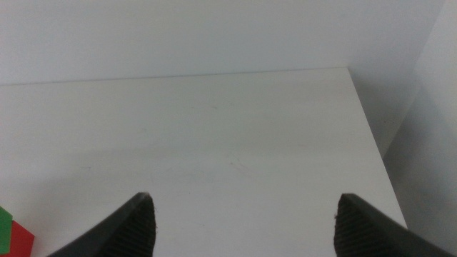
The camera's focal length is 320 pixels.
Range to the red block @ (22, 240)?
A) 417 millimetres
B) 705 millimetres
A
